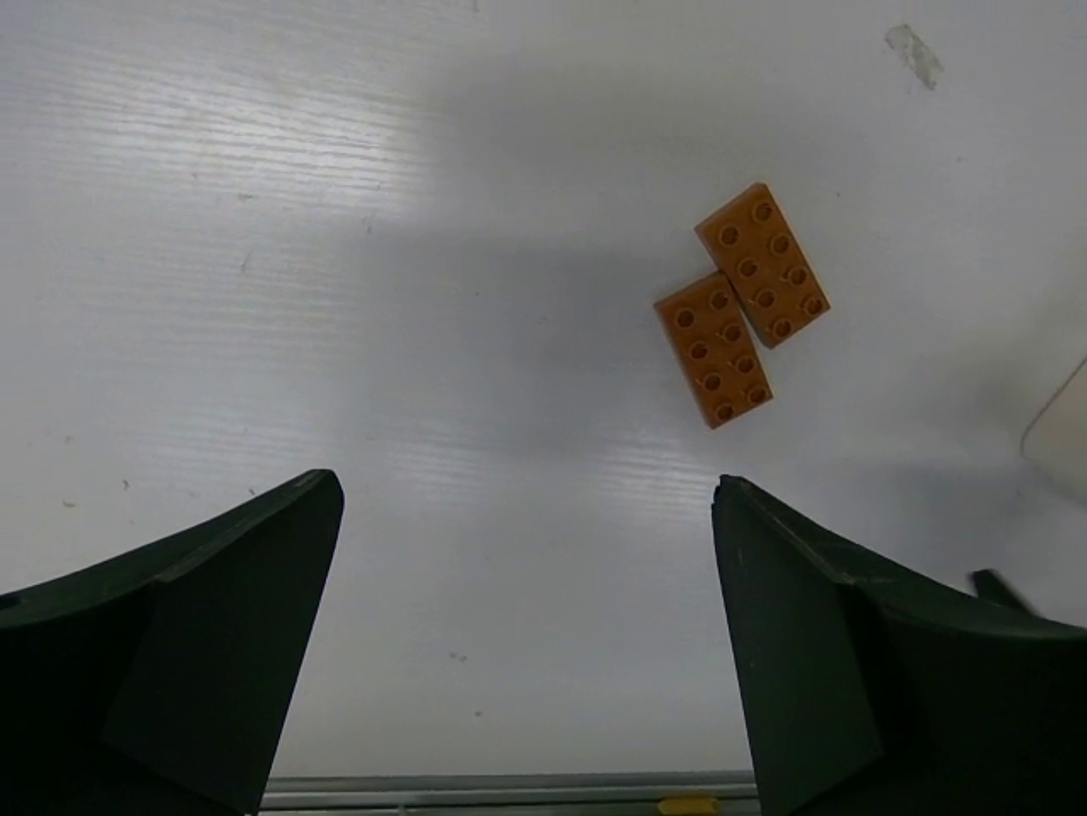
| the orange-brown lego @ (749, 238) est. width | 3 cm. |
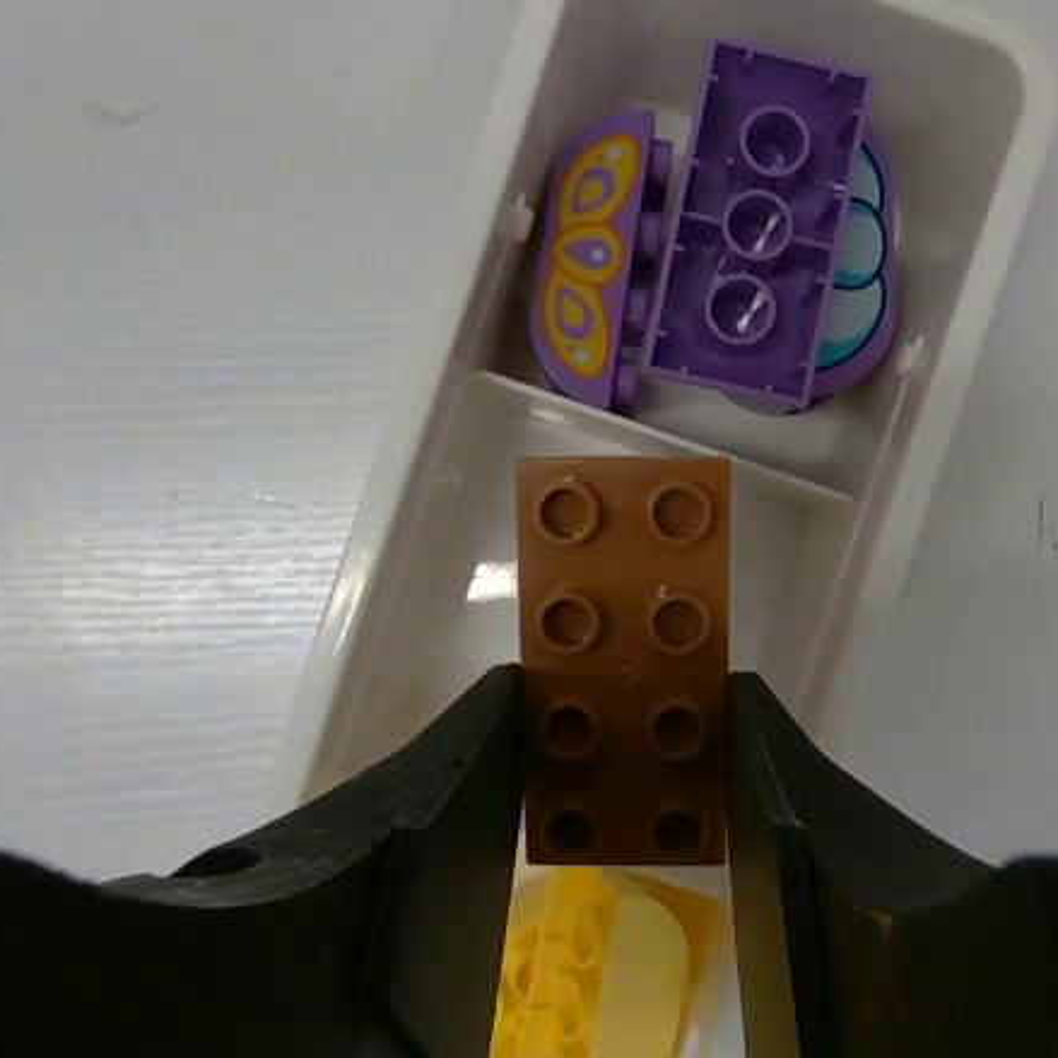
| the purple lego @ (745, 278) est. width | 3 cm. |
